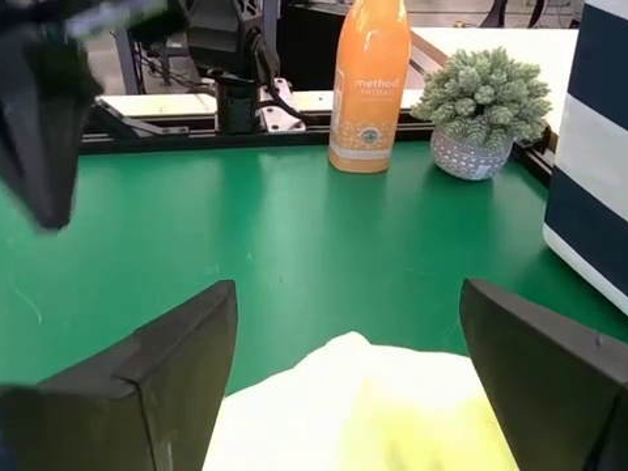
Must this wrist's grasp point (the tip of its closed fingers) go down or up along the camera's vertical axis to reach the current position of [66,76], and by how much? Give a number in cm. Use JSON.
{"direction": "up", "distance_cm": 8.9}

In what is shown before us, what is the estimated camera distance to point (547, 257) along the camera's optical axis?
41.8 cm

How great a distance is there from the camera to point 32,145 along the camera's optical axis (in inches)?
6.93

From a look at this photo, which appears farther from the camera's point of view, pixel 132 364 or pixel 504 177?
pixel 504 177

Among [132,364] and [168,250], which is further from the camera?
[168,250]

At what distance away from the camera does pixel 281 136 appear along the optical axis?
1.818 ft

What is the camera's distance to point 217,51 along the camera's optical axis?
0.465 m

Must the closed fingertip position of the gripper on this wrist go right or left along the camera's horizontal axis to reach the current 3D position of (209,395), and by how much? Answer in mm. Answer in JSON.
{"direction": "left", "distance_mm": 29}

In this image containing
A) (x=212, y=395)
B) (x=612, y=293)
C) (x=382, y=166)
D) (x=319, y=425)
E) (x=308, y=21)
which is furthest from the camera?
(x=308, y=21)

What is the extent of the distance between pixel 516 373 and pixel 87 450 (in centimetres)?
7.5

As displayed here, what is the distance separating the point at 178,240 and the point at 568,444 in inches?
14.94

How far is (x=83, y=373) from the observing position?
62 mm

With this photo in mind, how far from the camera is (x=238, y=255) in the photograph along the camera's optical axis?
39.4cm

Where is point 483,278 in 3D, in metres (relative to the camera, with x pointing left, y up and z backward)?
(-0.155, -0.039, -0.392)

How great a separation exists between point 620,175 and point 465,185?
0.692 feet

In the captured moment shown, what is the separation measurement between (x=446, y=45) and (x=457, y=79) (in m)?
0.485

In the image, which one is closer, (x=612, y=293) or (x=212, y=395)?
(x=212, y=395)

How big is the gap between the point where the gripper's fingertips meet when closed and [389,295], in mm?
266

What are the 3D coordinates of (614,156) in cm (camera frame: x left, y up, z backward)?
(-21.5, 5.7, -30.5)

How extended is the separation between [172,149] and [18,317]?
277 millimetres

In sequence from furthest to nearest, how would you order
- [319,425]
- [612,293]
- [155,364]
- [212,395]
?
[612,293] → [319,425] → [212,395] → [155,364]

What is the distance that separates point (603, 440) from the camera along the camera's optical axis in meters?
0.063

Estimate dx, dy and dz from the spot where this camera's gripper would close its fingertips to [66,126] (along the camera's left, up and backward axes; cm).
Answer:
(12.4, 6.9, -8.6)

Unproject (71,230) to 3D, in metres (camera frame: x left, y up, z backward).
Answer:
(0.237, 0.005, -0.409)

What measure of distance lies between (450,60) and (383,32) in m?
0.096

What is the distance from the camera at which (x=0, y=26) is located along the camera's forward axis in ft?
0.570

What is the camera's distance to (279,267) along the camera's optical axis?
0.387m
